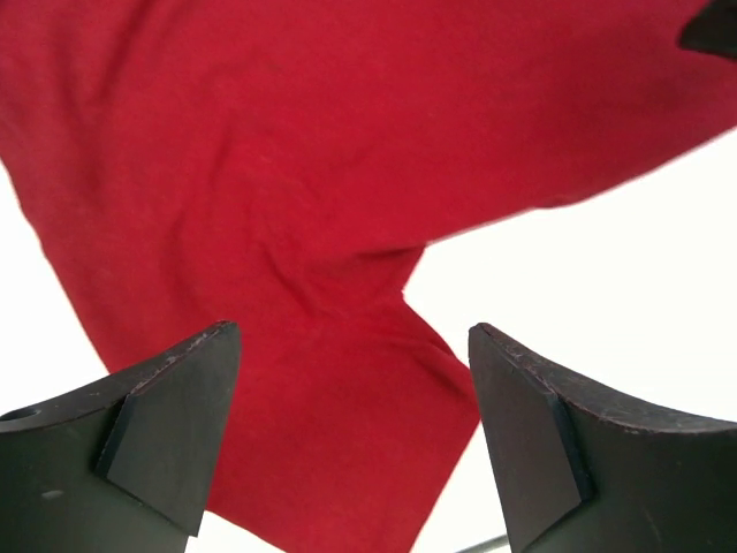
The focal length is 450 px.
> How should I move, left or right, to get my gripper in line with the red cloth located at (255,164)?
left
> Give the depth of the red cloth relative to the camera. In centimeters, please. Roughly is fine.
33 cm
